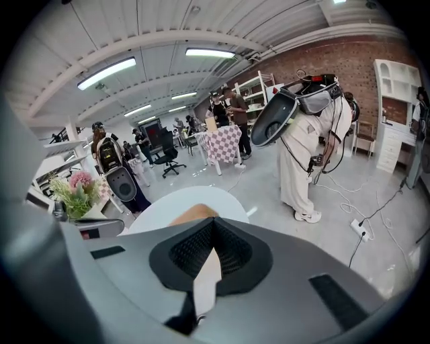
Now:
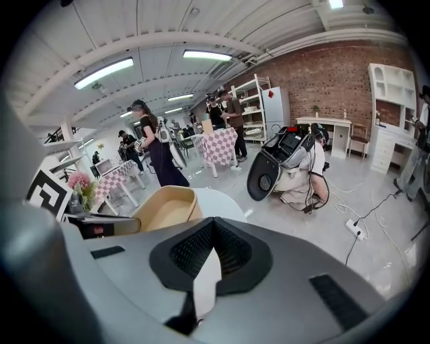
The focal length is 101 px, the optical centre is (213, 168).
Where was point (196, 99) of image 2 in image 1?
[200, 97]
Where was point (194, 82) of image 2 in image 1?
[197, 81]
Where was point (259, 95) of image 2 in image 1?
[263, 92]
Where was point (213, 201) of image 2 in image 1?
[214, 199]
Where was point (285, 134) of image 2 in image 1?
moved
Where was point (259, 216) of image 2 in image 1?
[261, 215]
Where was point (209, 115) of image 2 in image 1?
[212, 113]
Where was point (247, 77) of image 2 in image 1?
[251, 74]
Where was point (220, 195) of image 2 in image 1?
[222, 193]
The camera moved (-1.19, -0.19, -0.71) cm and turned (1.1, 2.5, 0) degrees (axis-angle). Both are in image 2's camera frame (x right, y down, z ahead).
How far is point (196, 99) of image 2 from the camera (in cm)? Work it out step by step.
Match in image 1: (200, 97)
Lens distortion: too large to triangulate
Estimated depth ≈ 510.5 cm
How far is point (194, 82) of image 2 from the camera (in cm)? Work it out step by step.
Match in image 1: (197, 81)
Lens distortion: too large to triangulate
Estimated depth ≈ 349.1 cm
